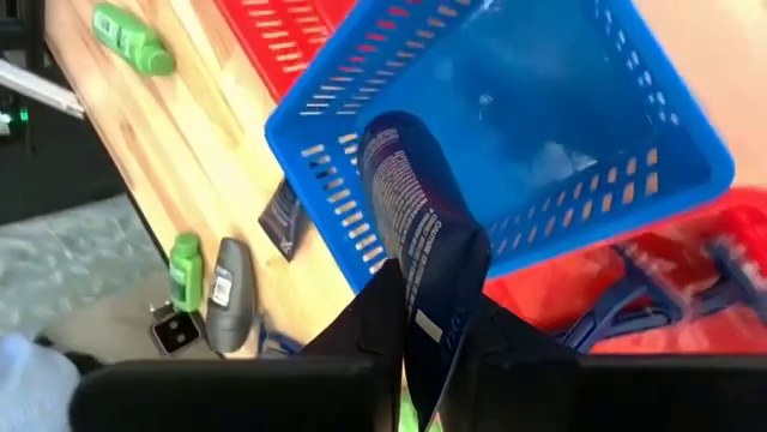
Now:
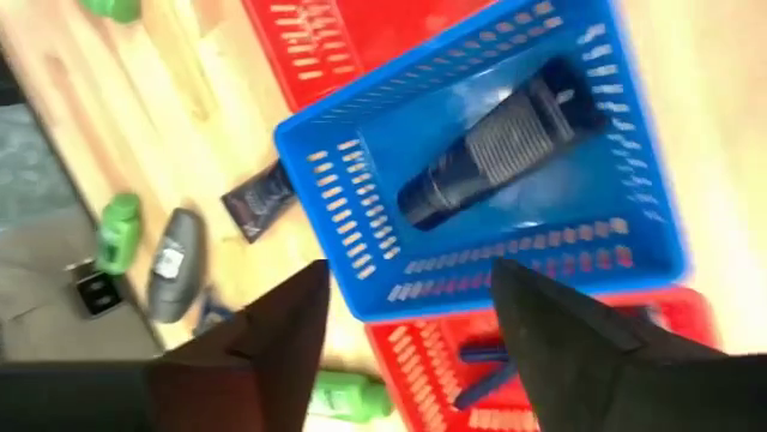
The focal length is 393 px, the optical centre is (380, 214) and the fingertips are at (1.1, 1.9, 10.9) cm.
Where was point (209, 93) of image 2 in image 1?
[234, 120]
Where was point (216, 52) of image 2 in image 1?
[234, 80]
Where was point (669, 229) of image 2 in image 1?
[701, 142]
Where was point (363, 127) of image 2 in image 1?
[364, 115]
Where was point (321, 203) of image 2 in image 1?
[328, 204]
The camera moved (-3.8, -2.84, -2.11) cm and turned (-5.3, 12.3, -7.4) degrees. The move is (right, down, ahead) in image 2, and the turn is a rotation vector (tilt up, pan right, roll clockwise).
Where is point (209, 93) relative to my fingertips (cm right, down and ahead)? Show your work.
In image 1: (234, 120)
Lens distortion: small
Without the rotation = (234, 120) rotated by (5.3, -12.3, 7.4) degrees = (140, 41)
Shift in x = 140 − 209 = -69 px
Pixels from centre = 140 − 380 = -240 px
Depth = (focal length × move right − pixels from centre × move ahead) / shift = (393 × (-3.8) − (-240) × (-2.11)) / (-69) = (-1493.4 − 506.4) / (-69) = -1999.8 / (-69) = 29.0 cm
Right of the camera = (x − centre x) × depth / focal length = (209 − 380) × 29.0 / 393 = -12.6 cm
Down from the camera = (y − centre y) × depth / focal length = (93 − 214) × 29.0 / 393 = -8.9 cm
From the fingertips = (right, down, depth) − fingertips = (-12.6, -8.9, 29.0) − (1.1, 1.9, 10.9) = (-13.7, -10.8, 18.1) cm
Is that point where the fingertips would close? no
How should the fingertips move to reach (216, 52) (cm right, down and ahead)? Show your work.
In image 1: (234, 80)
Lens distortion: small
Without the rotation = (234, 80) rotated by (5.3, -12.3, 7.4) degrees = (144, -7)
Shift in x = 144 − 216 = -72 px
Pixels from centre = 144 − 380 = -236 px
Depth = (focal length × move right − pixels from centre × move ahead) / shift = (393 × (-3.8) − (-236) × (-2.11)) / (-72) = (-1493.4 − 497.96) / (-72) = -1991.36 / (-72) = 27.7 cm
Right of the camera = (x − centre x) × depth / focal length = (216 − 380) × 27.7 / 393 = -11.6 cm
Down from the camera = (y − centre y) × depth / focal length = (52 − 214) × 27.7 / 393 = -11.4 cm
From the fingertips = (right, down, depth) − fingertips = (-11.6, -11.4, 27.7) − (1.1, 1.9, 10.9) = (-12.7, -13.3, 16.8) cm
Is that point where the fingertips would close? no
